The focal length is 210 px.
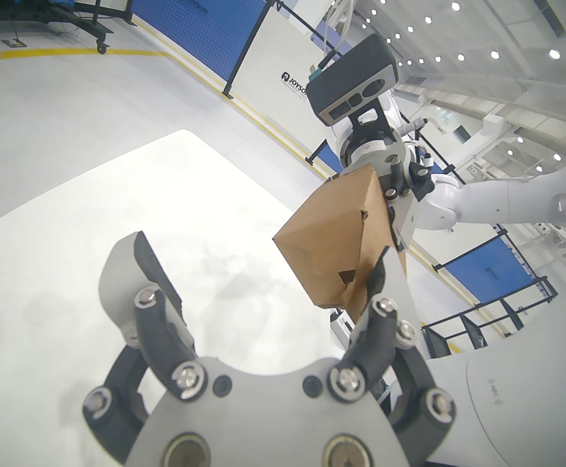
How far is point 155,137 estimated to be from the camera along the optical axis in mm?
1460

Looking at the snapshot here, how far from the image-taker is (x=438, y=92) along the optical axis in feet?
15.217

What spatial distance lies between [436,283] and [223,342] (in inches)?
151.06

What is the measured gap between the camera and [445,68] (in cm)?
439.2

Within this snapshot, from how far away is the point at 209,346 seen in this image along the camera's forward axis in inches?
12.57

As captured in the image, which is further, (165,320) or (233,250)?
(233,250)

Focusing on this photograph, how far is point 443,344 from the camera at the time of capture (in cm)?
200.8

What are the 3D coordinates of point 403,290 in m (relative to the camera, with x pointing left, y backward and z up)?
(-0.058, -0.091, -0.024)

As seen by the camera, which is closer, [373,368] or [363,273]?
[373,368]

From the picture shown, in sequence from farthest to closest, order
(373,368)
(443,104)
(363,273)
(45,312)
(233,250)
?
(443,104) > (233,250) > (45,312) > (363,273) > (373,368)

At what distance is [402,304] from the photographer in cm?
8.6

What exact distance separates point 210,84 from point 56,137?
222.6 cm

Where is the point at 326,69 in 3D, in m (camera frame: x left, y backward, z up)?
(-0.046, -0.167, 0.137)

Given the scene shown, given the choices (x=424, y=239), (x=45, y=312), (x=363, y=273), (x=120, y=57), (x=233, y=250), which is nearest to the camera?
(x=363, y=273)

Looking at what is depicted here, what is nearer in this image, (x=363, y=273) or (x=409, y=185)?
(x=363, y=273)

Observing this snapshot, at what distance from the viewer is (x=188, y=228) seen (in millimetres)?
422

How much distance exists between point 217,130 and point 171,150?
1.736m

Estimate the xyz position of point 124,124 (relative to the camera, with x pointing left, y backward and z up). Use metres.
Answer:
(0.973, -1.350, 0.752)

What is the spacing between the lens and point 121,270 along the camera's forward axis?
0.262 ft

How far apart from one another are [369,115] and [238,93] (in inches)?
122.35

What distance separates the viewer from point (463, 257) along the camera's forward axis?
10.720 ft

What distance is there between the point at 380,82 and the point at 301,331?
43.2 cm

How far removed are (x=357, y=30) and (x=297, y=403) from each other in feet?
23.070
